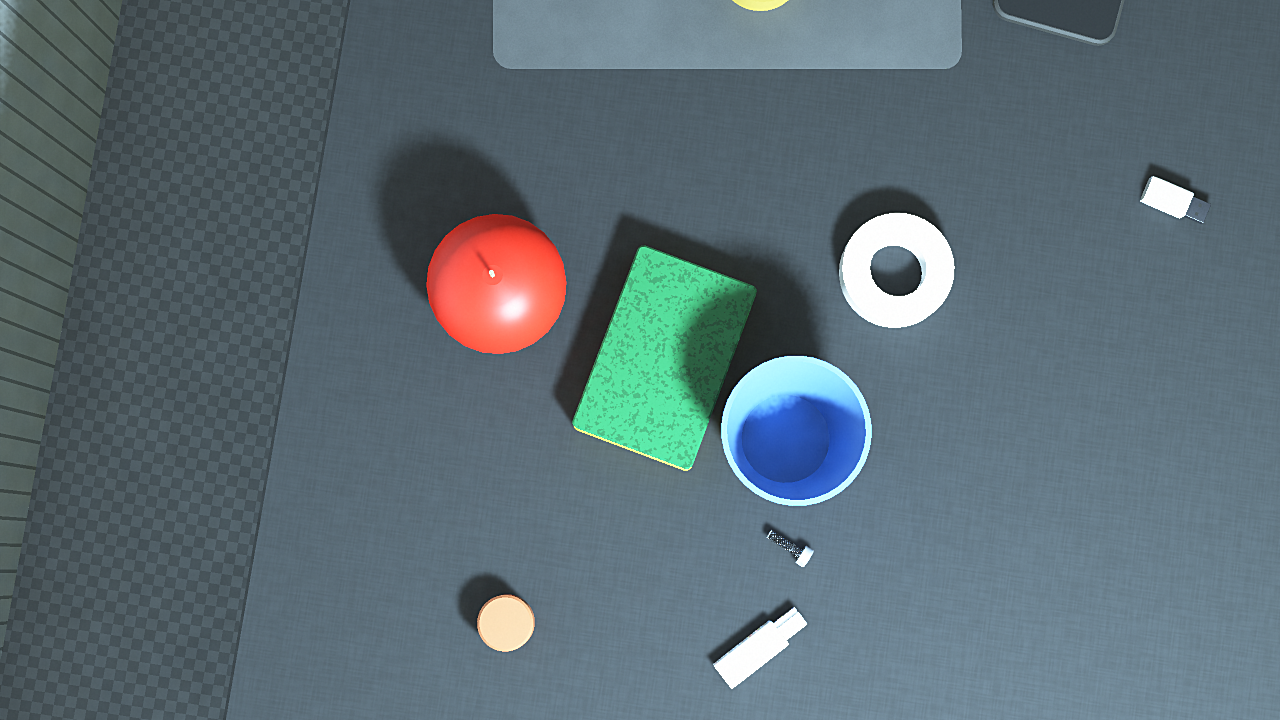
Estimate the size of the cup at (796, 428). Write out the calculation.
Real size ≈ 8.0 cm
Endpoints: (796, 356), (796, 505)
Size in pixels = 505 - 356 = 149 px
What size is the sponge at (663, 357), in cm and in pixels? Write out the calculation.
Real size ≈ 10.9 cm
Endpoints: (630, 449), (698, 266)
Size in pixels = √((698 - 630)² + (449 - 266)²) = 195 px
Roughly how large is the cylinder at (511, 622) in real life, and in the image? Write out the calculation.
Real size ≈ 3.1 cm
Endpoints: (477, 622), (534, 622)
Size in pixels = 534 - 477 = 57 px
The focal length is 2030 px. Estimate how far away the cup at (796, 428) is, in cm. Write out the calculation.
Depth = focal length × real size / size in pixels = 2030 × 8.0 / 149 = 109.0 cm
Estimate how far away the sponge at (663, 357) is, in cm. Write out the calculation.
Depth = focal length × real size / size in pixels = 2030 × 10.9 / 195 = 113.5 cm
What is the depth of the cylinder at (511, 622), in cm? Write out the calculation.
Depth = focal length × real size / size in pixels = 2030 × 3.1 / 57 = 110.4 cm
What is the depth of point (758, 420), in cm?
115.0
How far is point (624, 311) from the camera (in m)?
1.14
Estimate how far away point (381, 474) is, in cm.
115.0
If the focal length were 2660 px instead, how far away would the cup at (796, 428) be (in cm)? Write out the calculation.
Depth = focal length × real size / size in pixels = 2660 × 8.0 / 149 = 142.8 cm
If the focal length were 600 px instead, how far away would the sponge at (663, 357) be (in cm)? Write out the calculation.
Depth = focal length × real size / size in pixels = 600 × 10.9 / 195 = 33.5 cm
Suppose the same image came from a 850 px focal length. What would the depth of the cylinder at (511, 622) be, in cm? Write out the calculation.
Depth = focal length × real size / size in pixels = 850 × 3.1 / 57 = 46.2 cm
